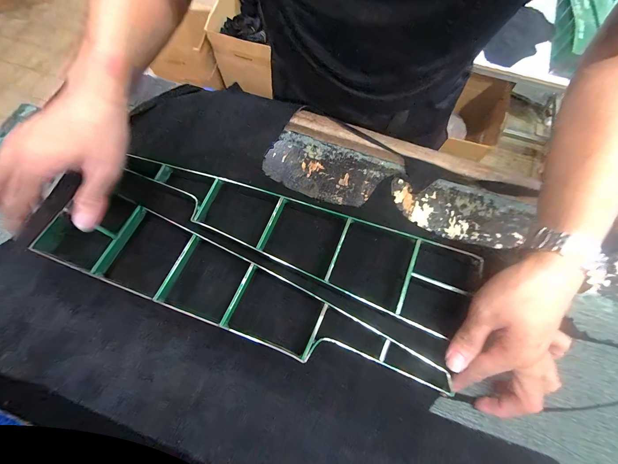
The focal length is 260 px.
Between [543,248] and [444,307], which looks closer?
[543,248]

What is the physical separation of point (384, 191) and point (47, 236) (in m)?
0.44

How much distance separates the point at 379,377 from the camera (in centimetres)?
30.1

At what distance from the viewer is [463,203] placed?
38.8cm

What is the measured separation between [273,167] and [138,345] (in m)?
0.29

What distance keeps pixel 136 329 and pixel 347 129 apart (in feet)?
1.27

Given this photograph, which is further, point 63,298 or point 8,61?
point 8,61

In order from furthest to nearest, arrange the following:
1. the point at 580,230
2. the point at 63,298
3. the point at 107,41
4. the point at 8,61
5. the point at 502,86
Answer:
the point at 8,61 > the point at 502,86 > the point at 63,298 > the point at 107,41 > the point at 580,230

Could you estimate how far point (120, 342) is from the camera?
299 millimetres

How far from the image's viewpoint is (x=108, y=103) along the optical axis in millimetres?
251

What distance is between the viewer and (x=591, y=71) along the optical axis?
0.26 meters

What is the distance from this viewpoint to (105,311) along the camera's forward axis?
1.026 ft

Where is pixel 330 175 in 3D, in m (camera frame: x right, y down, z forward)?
(0.034, -0.087, 0.400)

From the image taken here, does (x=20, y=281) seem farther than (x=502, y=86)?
No

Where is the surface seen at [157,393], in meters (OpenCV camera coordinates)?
(-0.164, 0.174, 0.282)

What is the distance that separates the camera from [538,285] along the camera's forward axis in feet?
0.74

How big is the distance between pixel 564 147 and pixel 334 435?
37.7cm

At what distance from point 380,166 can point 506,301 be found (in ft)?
0.81

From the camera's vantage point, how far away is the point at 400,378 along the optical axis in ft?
0.98

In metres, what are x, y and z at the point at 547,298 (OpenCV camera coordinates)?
(0.207, 0.057, 0.226)

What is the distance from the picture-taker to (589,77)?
10.10 inches

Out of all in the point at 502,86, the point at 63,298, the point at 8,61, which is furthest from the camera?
the point at 8,61

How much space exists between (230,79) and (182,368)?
155.7cm
